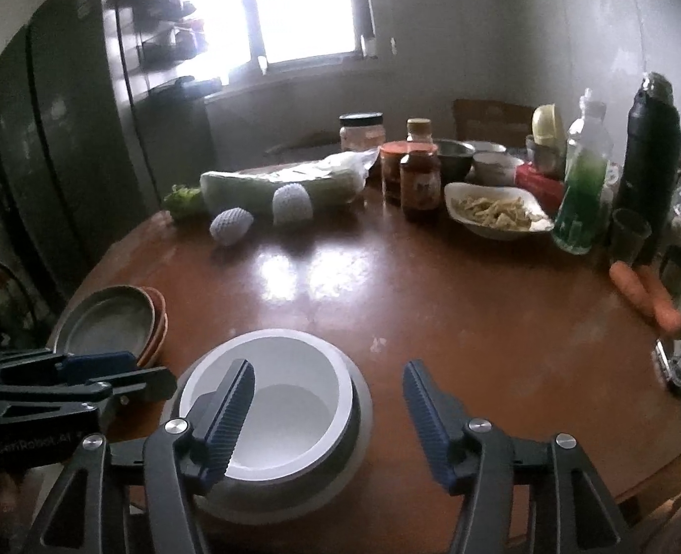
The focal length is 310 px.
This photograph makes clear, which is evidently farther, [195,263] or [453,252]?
[195,263]

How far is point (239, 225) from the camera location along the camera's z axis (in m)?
0.43

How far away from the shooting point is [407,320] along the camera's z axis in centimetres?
29.0

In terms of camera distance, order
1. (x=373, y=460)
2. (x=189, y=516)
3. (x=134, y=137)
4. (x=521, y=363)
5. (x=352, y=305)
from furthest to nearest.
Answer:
(x=134, y=137) > (x=352, y=305) > (x=521, y=363) > (x=373, y=460) > (x=189, y=516)

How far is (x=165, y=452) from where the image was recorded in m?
0.06

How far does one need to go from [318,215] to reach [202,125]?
1130mm

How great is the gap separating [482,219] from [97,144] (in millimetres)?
1149

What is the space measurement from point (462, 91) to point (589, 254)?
119.9 centimetres

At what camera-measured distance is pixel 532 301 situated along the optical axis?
28.7cm

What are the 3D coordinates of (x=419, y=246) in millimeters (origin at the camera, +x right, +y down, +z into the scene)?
(103, -40, 392)

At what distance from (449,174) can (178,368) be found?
0.56 metres

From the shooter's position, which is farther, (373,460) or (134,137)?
(134,137)

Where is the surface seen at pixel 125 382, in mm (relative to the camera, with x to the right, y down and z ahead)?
(-106, 52, 117)

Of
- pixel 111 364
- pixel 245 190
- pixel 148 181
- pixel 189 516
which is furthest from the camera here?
pixel 148 181

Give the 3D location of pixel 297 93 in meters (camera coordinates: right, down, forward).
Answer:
(-0.194, -0.858, 1.240)

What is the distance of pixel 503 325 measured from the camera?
268 millimetres

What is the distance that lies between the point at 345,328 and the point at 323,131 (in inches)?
50.50

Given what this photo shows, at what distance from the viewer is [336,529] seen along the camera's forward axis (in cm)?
14.5

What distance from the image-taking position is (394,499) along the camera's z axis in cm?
15.8

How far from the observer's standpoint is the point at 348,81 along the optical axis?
1.20m

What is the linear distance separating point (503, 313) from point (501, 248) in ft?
0.42

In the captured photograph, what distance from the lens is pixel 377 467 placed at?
17.9 cm

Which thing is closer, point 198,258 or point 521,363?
point 521,363
